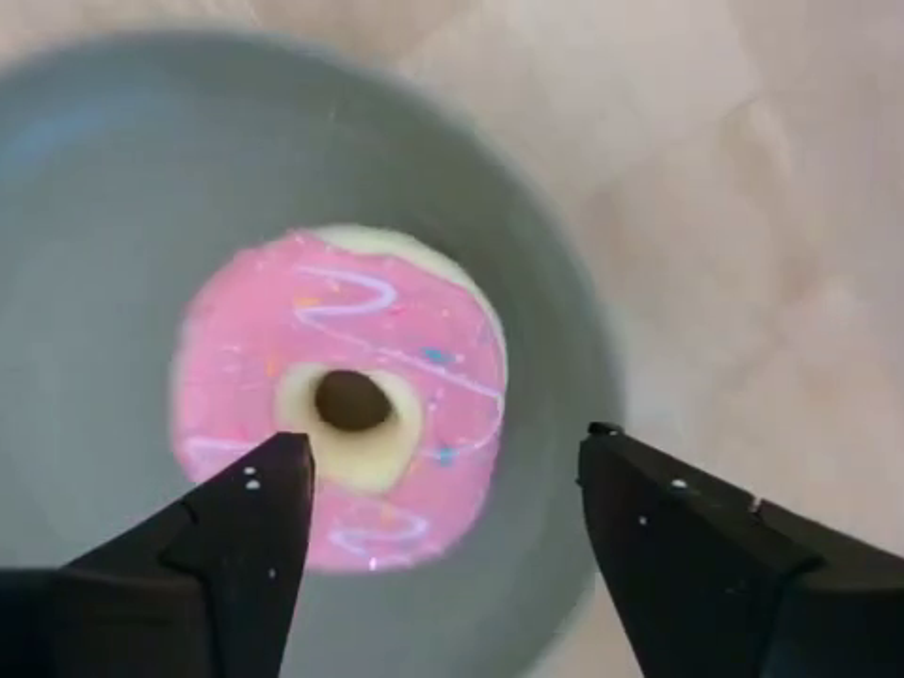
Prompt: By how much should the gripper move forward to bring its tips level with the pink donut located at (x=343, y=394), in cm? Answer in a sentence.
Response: Moving straight along its axis, the tool tip reaches the level of the pink donut located at (x=343, y=394) after 3.4 centimetres.

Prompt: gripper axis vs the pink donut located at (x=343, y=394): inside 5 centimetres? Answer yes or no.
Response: yes

